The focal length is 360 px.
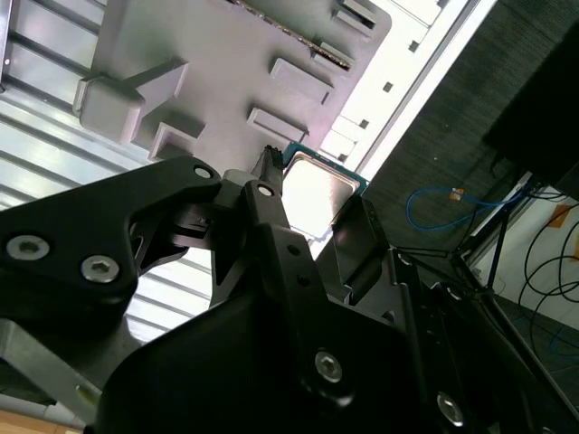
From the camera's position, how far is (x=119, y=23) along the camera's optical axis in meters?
0.300

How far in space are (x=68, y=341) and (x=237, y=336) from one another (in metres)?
0.030

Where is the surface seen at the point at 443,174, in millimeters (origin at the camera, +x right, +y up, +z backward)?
(568, 143, -1308)

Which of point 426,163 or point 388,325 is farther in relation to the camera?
point 426,163

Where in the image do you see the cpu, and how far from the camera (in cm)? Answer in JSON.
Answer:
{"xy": [317, 188], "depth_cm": 15.0}

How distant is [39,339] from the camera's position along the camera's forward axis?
61 millimetres

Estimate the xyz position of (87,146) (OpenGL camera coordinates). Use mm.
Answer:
(-203, 69, -359)

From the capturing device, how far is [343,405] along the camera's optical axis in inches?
2.39

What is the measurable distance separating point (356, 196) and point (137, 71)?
26.2 centimetres

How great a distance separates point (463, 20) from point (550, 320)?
5.538ft

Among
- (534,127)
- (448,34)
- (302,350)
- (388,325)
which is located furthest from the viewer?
(534,127)

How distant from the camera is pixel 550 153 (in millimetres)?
983

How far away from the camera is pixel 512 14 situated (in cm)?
105.0

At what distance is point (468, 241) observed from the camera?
1.326 m

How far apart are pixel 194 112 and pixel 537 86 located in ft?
3.948

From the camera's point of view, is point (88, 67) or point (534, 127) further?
point (534, 127)

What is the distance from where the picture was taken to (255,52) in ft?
1.023

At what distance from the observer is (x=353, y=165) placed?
374 millimetres
